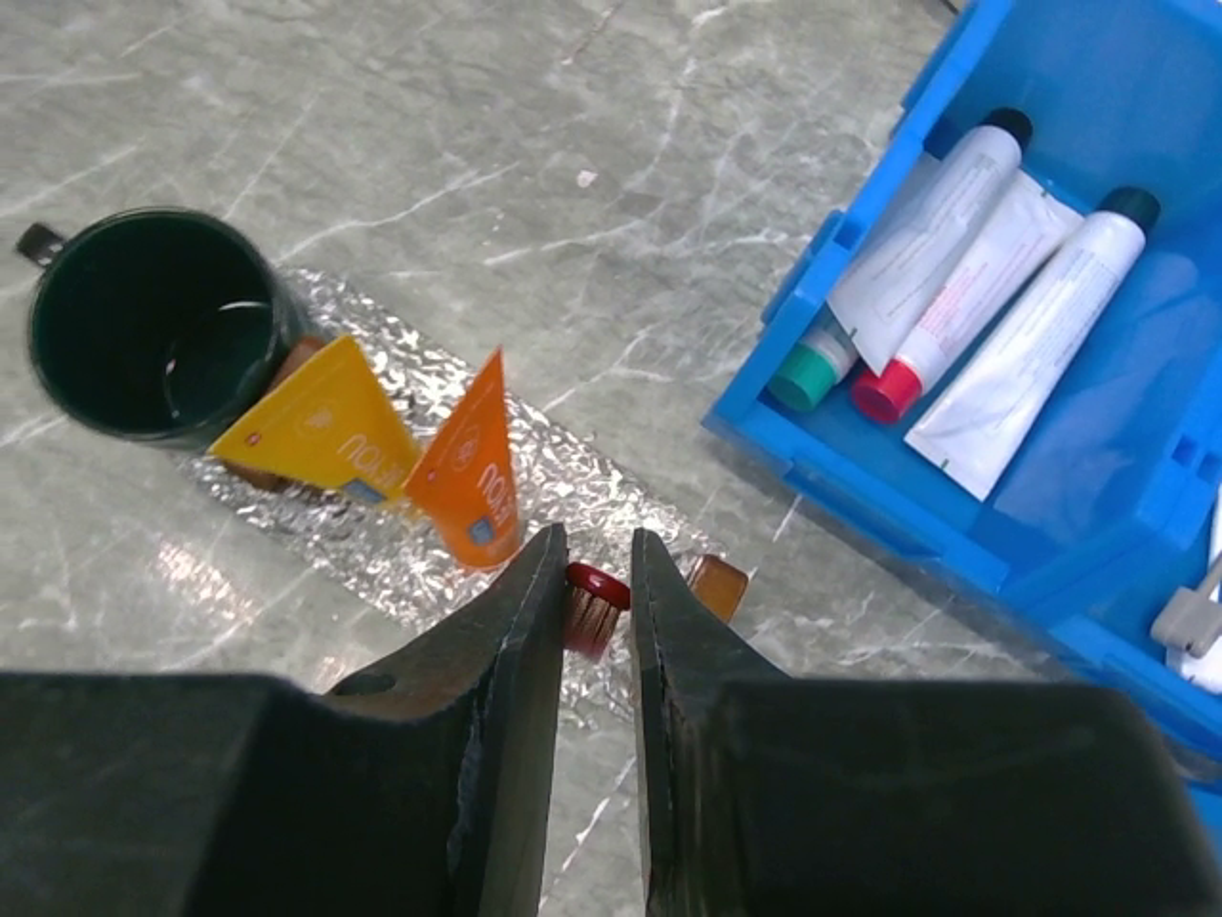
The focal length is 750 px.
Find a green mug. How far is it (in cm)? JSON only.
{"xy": [163, 319], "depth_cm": 32.9}
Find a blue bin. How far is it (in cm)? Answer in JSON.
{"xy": [1089, 533], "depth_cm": 27.3}
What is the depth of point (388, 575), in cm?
34.6
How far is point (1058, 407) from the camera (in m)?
0.358
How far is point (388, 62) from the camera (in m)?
0.389
